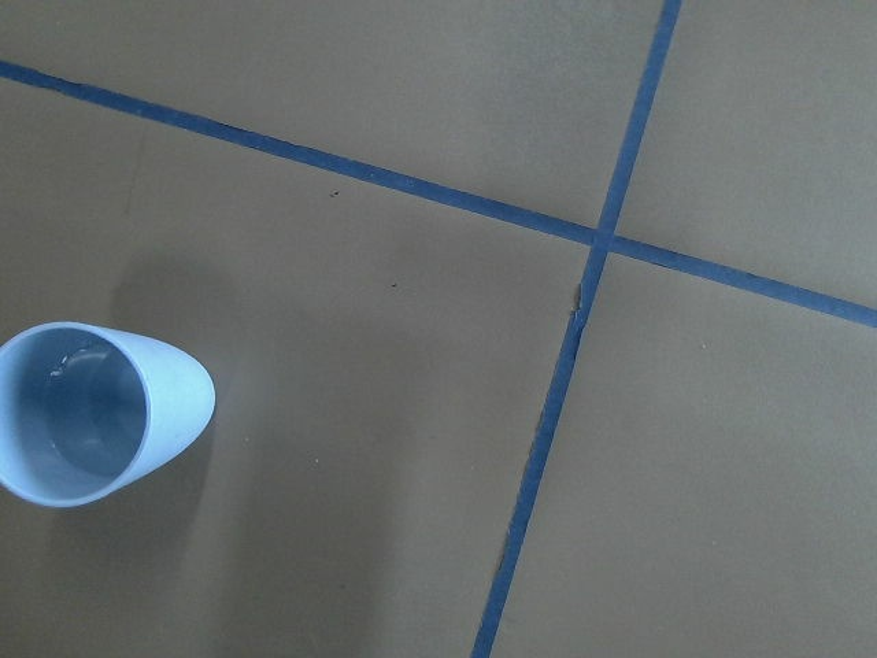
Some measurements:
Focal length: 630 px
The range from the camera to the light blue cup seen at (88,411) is 34.0 cm.
